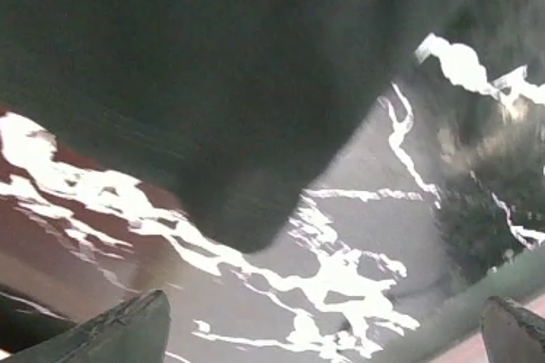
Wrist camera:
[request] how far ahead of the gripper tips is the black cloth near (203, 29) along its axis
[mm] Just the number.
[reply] 52
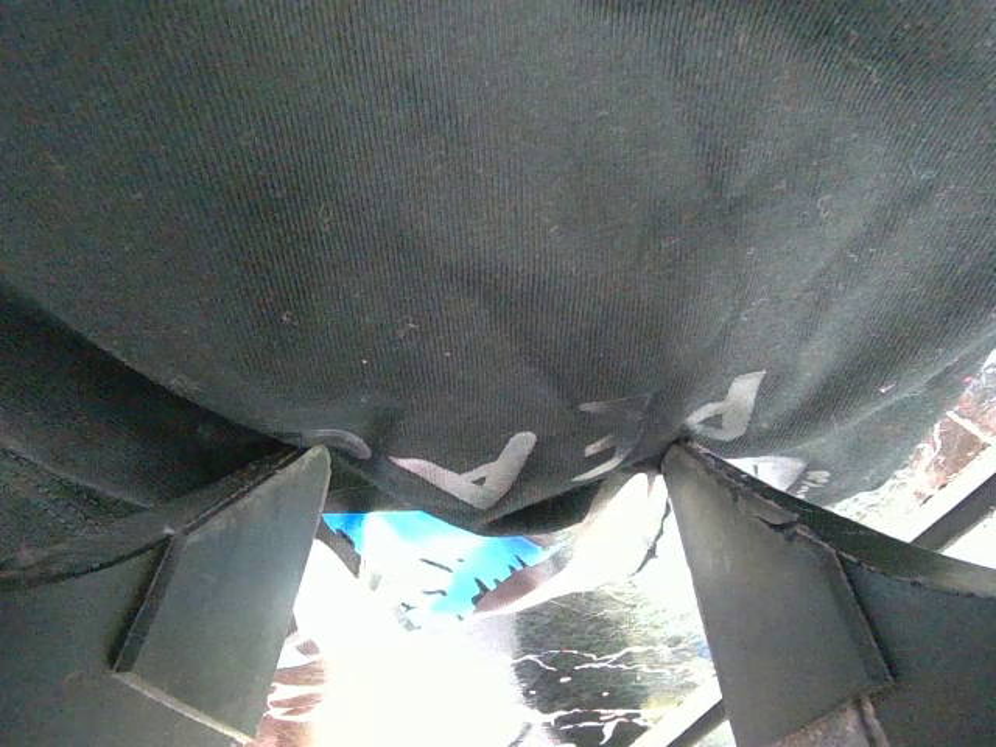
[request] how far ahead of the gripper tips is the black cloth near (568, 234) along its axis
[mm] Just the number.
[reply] 14
